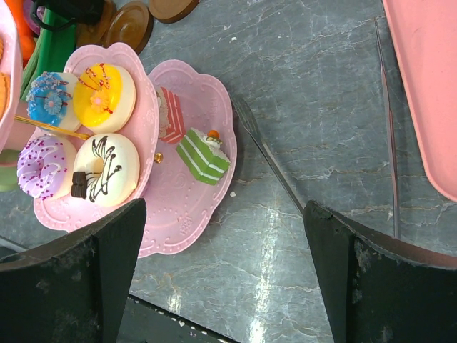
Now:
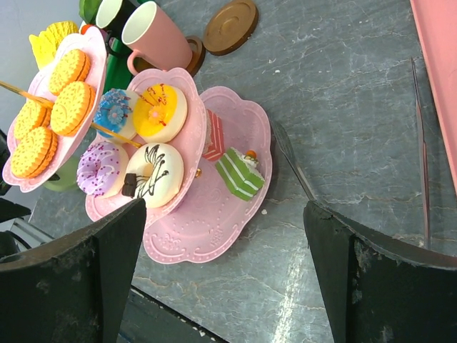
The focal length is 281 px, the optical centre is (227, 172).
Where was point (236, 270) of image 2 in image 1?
[210, 257]
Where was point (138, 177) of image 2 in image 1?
[88, 175]
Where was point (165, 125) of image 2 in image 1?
[111, 112]
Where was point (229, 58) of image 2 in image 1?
[180, 25]
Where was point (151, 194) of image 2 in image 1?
[105, 193]
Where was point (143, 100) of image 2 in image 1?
[82, 84]
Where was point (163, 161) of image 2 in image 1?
[113, 155]
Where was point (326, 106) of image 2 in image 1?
[289, 75]
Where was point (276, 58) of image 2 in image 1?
[232, 23]
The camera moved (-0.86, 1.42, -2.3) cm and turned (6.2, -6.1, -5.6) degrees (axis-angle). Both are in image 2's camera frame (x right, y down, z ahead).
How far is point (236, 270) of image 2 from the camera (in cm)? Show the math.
In image 1: (210, 257)
Lens distortion: small
Corrected for the turn = (210, 257) rotated by (-6.2, 6.1, 5.6) degrees = (230, 290)
Shift in y = 290 − 270 = 20 px
Pixels from centre = 290 − 172 = 118 px
Depth = (focal length × move down − pixels from centre × move ahead) / shift = (281 × 1.42 − 118 × (-2.3)) / 20 = (399.02 − (-271.4)) / 20 = 670.42 / 20 = 33.5 cm
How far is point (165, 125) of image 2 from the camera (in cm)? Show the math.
In image 1: (111, 112)
Lens distortion: small
Corrected for the turn = (111, 112) rotated by (-6.2, 6.1, 5.6) degrees = (151, 136)
Shift in x = 151 − 165 = -14 px
Pixels from centre = 151 − 227 = -76 px
Depth = (focal length × move right − pixels from centre × move ahead) / shift = (281 × (-0.86) − (-76) × (-2.3)) / (-14) = (-241.66 − 174.8) / (-14) = -416.46 / (-14) = 29.7 cm
